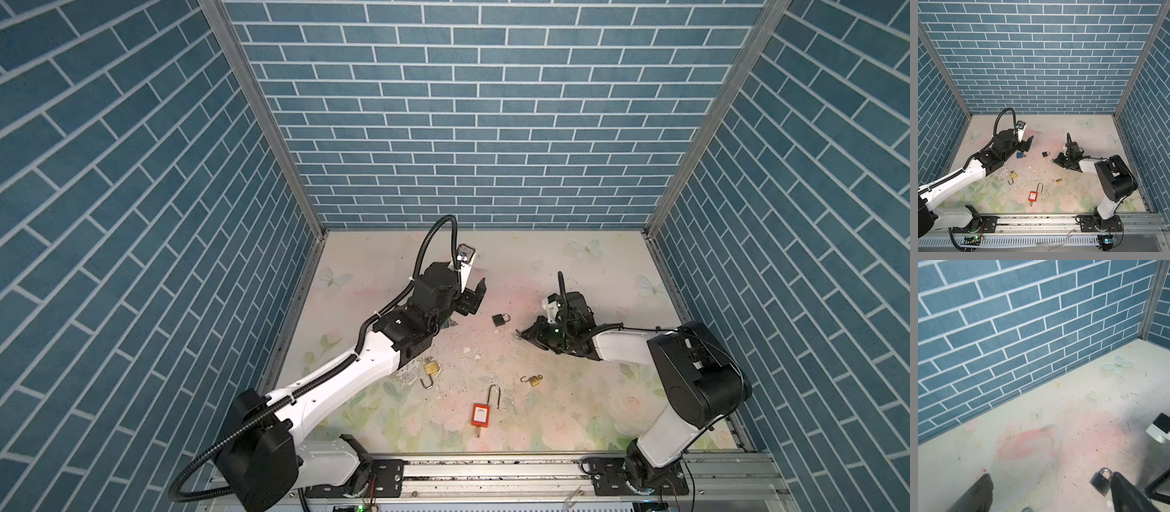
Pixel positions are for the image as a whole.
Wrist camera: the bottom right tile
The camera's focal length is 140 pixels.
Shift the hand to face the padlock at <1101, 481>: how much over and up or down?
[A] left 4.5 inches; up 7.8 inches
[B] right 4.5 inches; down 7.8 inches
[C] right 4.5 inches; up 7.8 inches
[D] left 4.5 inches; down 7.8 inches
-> [B]
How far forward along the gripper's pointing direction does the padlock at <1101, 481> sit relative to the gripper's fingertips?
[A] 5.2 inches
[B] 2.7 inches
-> [A]
